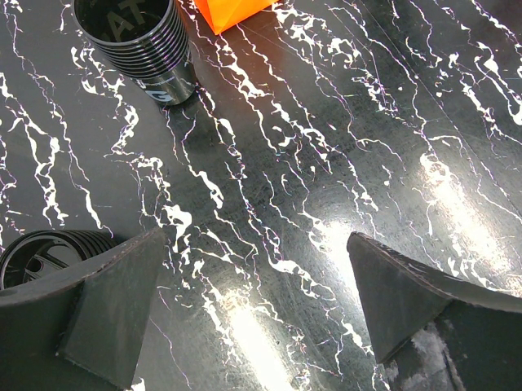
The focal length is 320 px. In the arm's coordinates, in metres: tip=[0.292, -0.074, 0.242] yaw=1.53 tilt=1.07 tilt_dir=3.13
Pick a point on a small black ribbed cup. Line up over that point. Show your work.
Small black ribbed cup: pixel (160, 46)
Where the gripper would land: (268, 254)
Offset right in the picture ≈ -0.099 m
Offset up in the picture ≈ 0.183 m
Picture right, in the arm's axes = (cos(yaw), sin(yaw)) = (cos(1.53), sin(1.53)) = (0.041, 0.999)
Picture up, in the arm's axes = (-sin(yaw), cos(yaw)) = (-0.999, 0.041)
Move = offset right × picture right + offset up × picture up = -0.099 × (0.041, 0.999) + 0.183 × (-0.999, 0.041) = (-0.187, -0.091) m
Goal = tip + move = (0.292, -0.074) + (-0.187, -0.091) = (0.105, -0.165) m
Length of the move = √((-0.187)² + (-0.091)²) = 0.208 m
Lined up already (within 0.02 m)? 0.208 ≥ 0.02, so no
